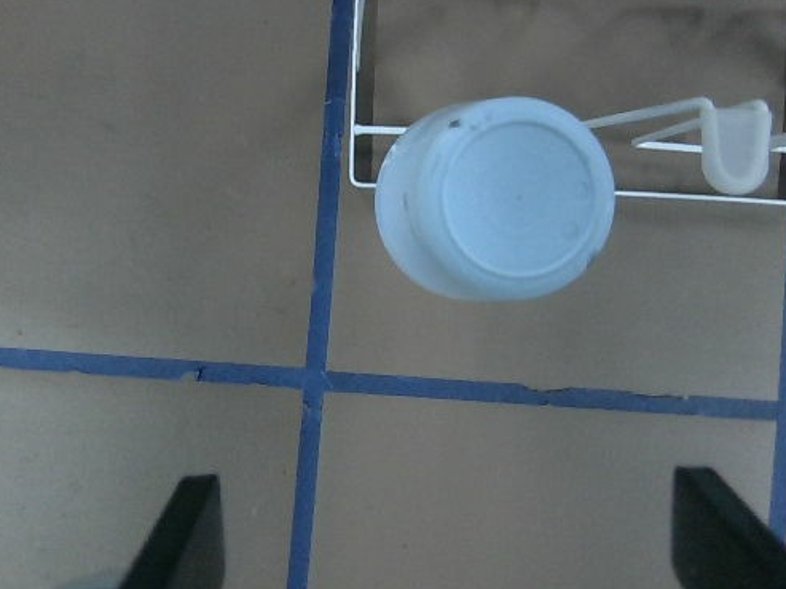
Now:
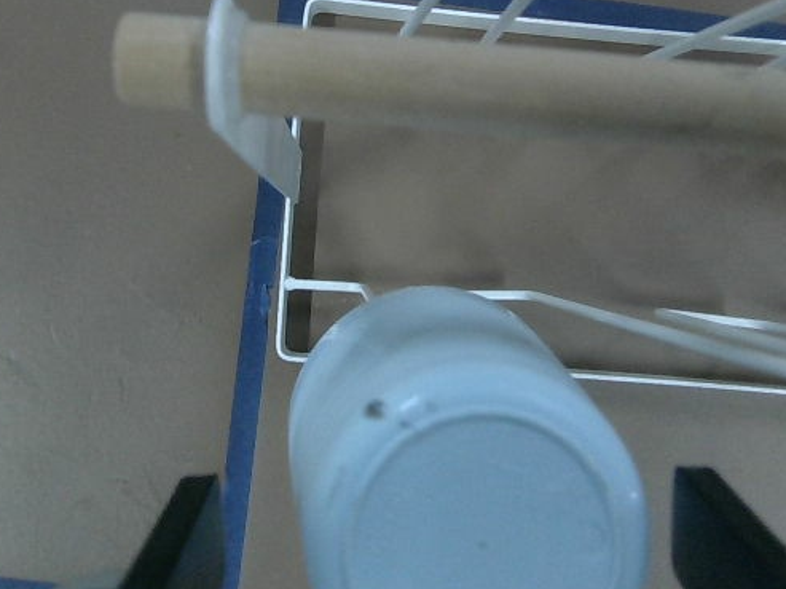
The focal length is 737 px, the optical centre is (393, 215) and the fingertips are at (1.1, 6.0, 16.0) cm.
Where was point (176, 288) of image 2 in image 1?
[270, 138]
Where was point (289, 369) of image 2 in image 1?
[358, 195]
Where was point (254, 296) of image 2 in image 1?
[329, 143]
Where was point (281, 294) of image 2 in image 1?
[351, 137]
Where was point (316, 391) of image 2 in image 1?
[411, 137]
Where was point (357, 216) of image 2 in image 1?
[405, 79]
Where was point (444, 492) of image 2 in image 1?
[497, 165]
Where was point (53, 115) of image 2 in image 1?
[169, 7]
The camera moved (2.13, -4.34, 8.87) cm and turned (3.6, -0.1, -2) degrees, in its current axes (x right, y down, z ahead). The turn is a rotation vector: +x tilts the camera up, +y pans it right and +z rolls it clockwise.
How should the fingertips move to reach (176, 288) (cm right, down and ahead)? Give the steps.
Same point in image 1: (270, 138)
Lens distortion: small
Without the rotation = (270, 138) rotated by (-3.6, 0.1, 2) degrees = (274, 180)
Parallax in y = 180 - 288 = -108 px
Pixels from centre = 180 - 215 = -35 px
Depth = (focal length * move down - pixels from centre * move ahead) / parallax = (737 * (-4.34) - (-35) * 8.87) / (-108) = (-3198.58 - (-310.45)) / (-108) = -2888.13 / (-108) = 26.7 cm
Right of the camera = (x - centre x) * depth / focal length = (176 - 393) * 26.7 / 737 = -7.9 cm
Down from the camera = (y - centre y) * depth / focal length = (288 - 215) * 26.7 / 737 = 2.6 cm
From the fingertips = (right, down, depth) - fingertips = (-7.9, 2.6, 26.7) - (1.1, 6.0, 16.0) = (-9.0, -3.4, 10.7) cm
Would the fingertips close on that exact spot? no
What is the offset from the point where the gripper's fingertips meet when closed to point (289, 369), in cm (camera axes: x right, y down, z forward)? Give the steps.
Same point in image 1: (358, 195)
Lens distortion: small
Without the rotation = (358, 195) rotated by (-3.6, 0.1, 2) degrees = (359, 240)
Parallax in y = 240 - 369 = -129 px
Pixels from centre = 240 - 215 = 25 px
Depth = (focal length * move down - pixels from centre * move ahead) / parallax = (737 * (-4.34) - 25 * 8.87) / (-129) = (-3198.58 - 221.75) / (-129) = -3420.33 / (-129) = 26.5 cm
Right of the camera = (x - centre x) * depth / focal length = (289 - 393) * 26.5 / 737 = -3.7 cm
Down from the camera = (y - centre y) * depth / focal length = (369 - 215) * 26.5 / 737 = 5.5 cm
From the fingertips = (right, down, depth) - fingertips = (-3.7, 5.5, 26.5) - (1.1, 6.0, 16.0) = (-4.8, -0.5, 10.5) cm
Would the fingertips close on that exact spot? no
